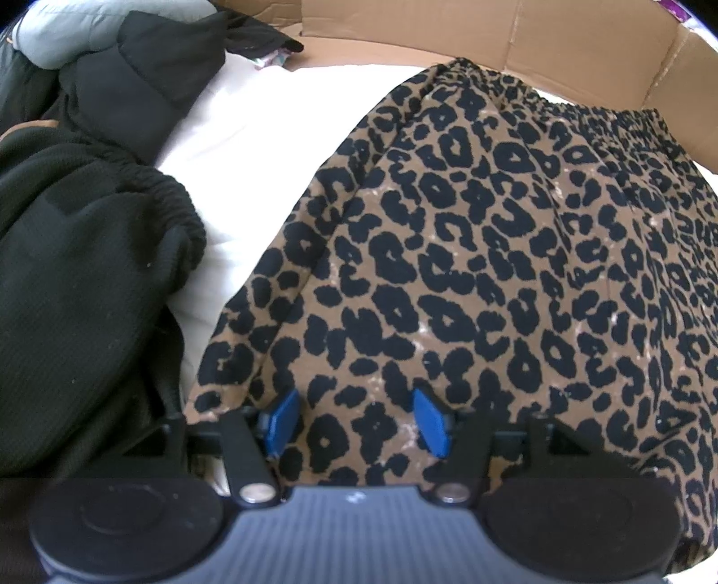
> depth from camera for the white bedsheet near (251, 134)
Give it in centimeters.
23.0 centimeters
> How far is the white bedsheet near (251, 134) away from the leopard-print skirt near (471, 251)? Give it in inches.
7.4 inches
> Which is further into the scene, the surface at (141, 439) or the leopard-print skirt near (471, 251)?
The leopard-print skirt near (471, 251)
